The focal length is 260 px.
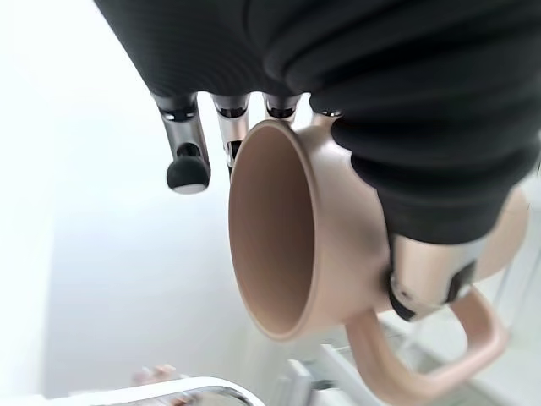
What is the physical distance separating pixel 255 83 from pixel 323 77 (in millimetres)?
34

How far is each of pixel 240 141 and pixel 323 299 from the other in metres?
0.114

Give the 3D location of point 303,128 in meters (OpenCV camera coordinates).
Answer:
(0.010, -0.034, 0.101)

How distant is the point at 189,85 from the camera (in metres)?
0.081

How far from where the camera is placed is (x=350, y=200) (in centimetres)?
9.1

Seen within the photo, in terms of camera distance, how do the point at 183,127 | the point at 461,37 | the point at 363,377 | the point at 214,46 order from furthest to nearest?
1. the point at 183,127
2. the point at 363,377
3. the point at 214,46
4. the point at 461,37

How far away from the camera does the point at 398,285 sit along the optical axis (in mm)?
88

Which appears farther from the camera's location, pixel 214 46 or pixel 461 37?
pixel 214 46

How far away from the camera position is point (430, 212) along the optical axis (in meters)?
0.064

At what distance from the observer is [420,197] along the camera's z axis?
61mm

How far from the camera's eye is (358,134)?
0.211ft

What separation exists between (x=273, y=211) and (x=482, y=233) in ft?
0.328

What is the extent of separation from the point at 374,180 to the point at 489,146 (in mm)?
23

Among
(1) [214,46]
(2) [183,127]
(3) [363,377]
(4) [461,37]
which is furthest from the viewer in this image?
(2) [183,127]

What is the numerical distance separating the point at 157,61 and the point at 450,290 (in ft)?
0.352

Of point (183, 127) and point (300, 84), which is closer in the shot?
point (300, 84)

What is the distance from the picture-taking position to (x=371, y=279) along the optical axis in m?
0.095

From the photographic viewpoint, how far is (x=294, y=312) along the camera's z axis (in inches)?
4.95

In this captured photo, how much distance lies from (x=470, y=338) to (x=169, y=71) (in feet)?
0.491

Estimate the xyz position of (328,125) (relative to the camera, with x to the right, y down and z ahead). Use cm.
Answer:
(1.8, -3.3, 9.3)

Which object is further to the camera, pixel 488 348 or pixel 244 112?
pixel 244 112

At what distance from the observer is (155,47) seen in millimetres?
65

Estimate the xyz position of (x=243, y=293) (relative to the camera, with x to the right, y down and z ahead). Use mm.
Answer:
(-18, 41, 143)
